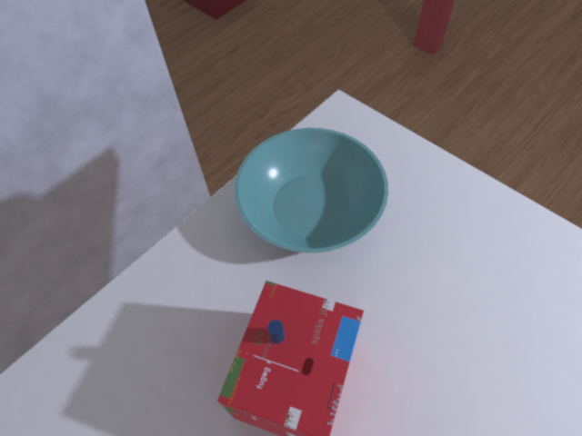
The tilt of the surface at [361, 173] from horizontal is 51 degrees.
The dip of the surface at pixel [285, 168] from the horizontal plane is 41 degrees.
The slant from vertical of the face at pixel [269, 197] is 57 degrees.
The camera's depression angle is 58 degrees.
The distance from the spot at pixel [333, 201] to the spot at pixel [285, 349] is 6 inches.
